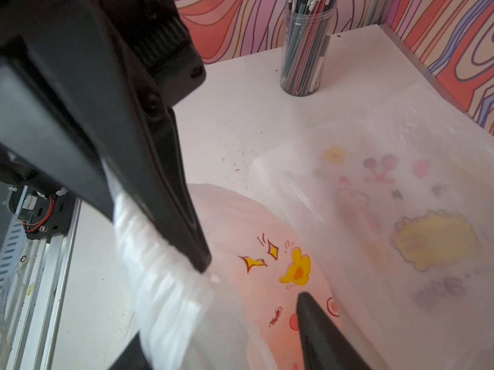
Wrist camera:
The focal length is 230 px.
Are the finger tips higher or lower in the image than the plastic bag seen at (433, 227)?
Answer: Lower.
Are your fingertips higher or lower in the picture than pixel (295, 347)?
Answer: Higher.
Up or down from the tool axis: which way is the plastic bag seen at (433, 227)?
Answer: Down.
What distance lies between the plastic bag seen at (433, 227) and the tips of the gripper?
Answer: 0.364 m.
